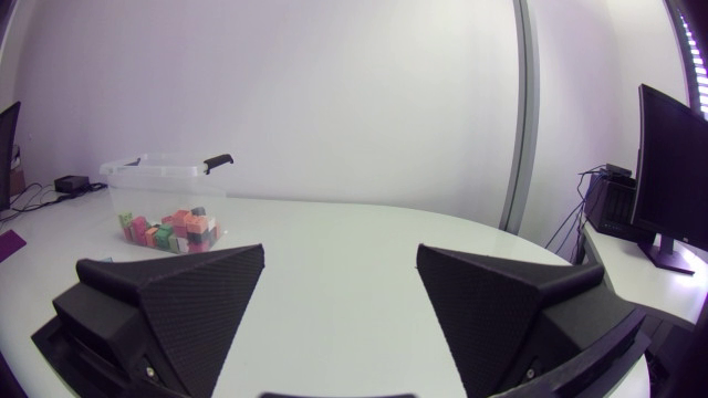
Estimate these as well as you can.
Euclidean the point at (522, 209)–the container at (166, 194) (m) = 0.866
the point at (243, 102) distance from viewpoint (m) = 0.732
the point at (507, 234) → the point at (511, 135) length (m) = 0.439
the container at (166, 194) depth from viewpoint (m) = 0.365
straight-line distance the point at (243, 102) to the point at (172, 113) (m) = 0.291
